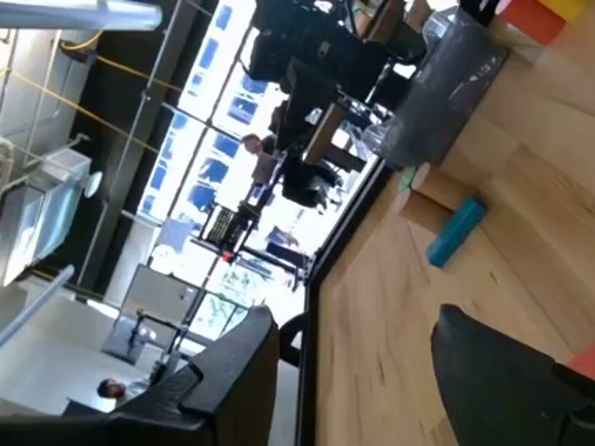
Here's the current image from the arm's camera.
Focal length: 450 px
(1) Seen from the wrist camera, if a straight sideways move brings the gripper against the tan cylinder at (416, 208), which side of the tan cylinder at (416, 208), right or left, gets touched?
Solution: left
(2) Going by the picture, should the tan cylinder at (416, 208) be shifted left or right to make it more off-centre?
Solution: right
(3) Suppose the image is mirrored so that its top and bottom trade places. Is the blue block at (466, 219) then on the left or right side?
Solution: right
